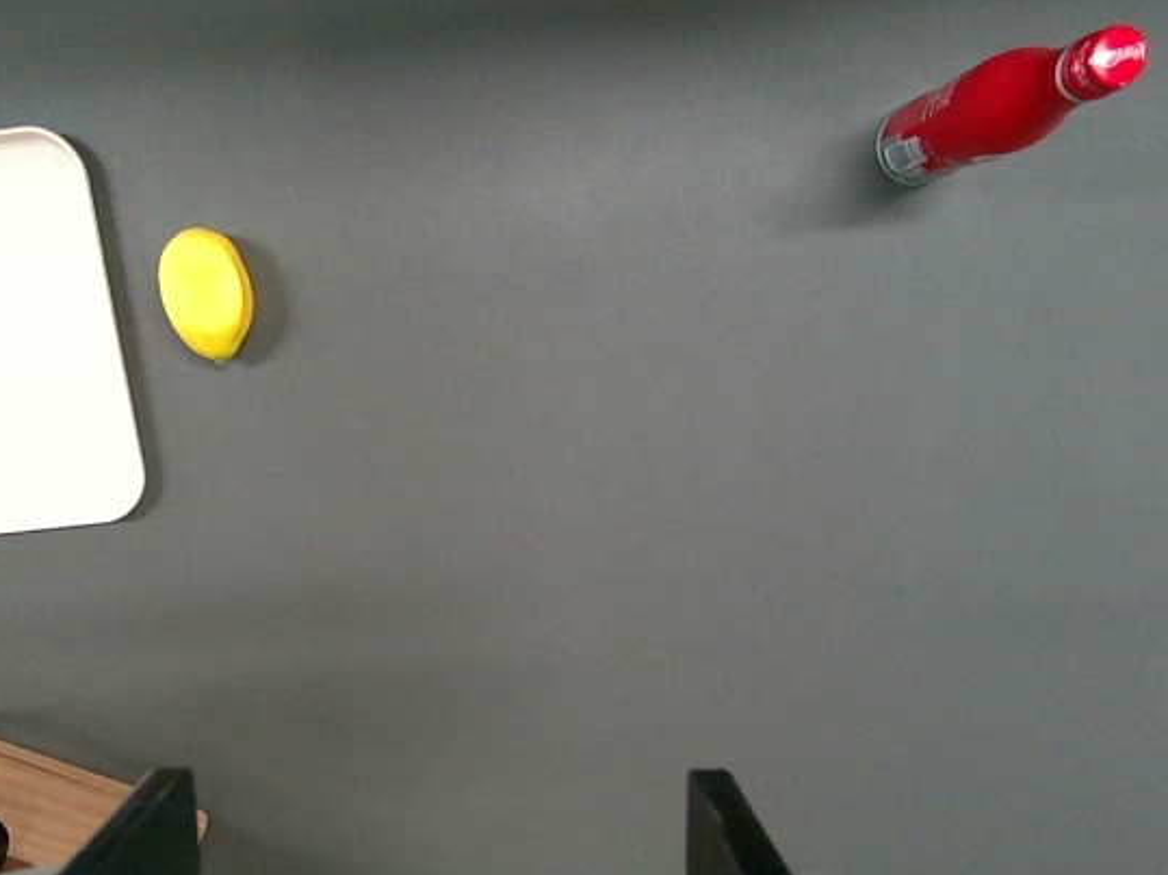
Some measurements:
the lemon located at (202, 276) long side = 8.3 centimeters
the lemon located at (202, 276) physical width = 5.6 centimeters
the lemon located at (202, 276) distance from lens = 53.5 centimeters
